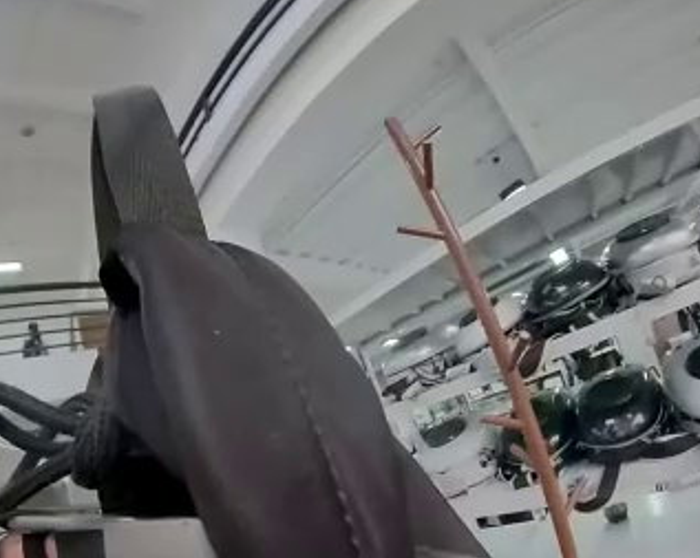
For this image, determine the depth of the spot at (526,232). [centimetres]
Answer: 131.2
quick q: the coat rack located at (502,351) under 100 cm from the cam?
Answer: yes
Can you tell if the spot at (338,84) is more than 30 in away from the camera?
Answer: yes
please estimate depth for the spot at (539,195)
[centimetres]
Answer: 95.3
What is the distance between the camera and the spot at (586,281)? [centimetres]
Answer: 96.0
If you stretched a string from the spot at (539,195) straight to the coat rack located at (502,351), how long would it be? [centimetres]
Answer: 60.2
